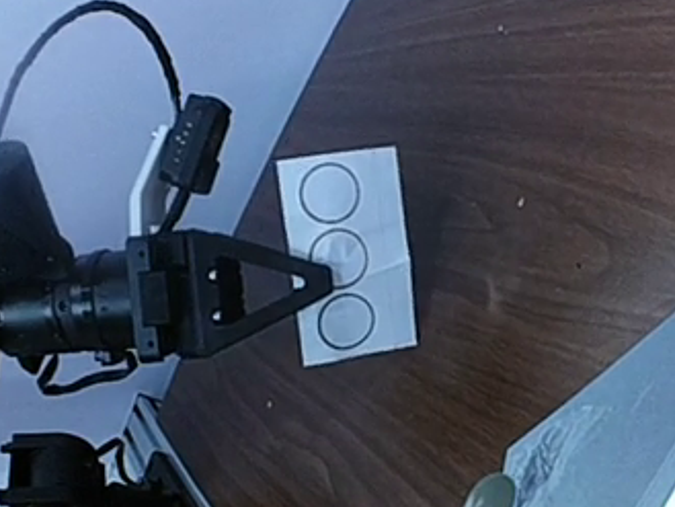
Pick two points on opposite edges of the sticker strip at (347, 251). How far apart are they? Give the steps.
Physical size ~ 11.2 cm
Edge pixels: (335, 152), (361, 355)
Size in the image = sqrt((361 - 335)**2 + (355 - 152)**2) = 205 px
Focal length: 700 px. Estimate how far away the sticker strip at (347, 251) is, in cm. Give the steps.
Depth = focal length * physical size / size in the image = 700 * 11.2 / 205 = 38.2 cm
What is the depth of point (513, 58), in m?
0.442
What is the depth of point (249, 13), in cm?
68.0
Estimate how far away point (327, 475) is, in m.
0.417
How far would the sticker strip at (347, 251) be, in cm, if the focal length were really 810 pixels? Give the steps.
Depth = focal length * physical size / size in the image = 810 * 11.2 / 205 = 44.3 cm
